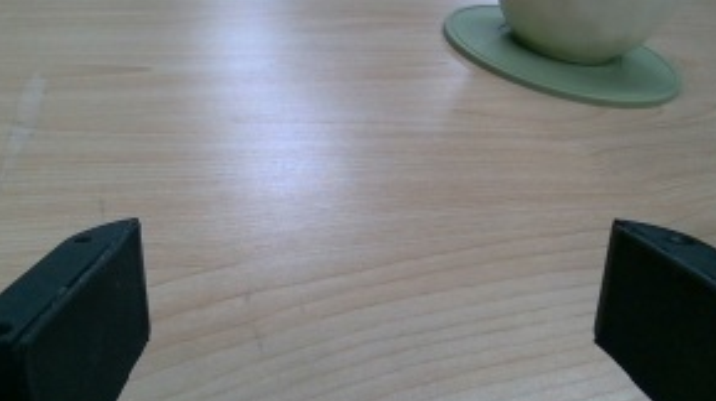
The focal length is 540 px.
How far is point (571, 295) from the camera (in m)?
0.189
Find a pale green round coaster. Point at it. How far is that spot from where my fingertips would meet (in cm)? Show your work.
Where the fingertips would meet: at (370, 251), depth ≈ 11.4 cm
Pale green round coaster: at (633, 82), depth ≈ 33.9 cm
Ahead = object depth - fingertip depth = 33.9 - 11.4 = 22.5 cm
Right of the fingertips ≈ 18.6 cm
Down from the fingertips ≈ -9.2 cm
Distance = √(ahead² + right² + down²) = √(22.5² + 18.6² + (-9.2)²) = 30.6 cm
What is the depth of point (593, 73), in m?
0.342
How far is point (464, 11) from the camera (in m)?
0.405
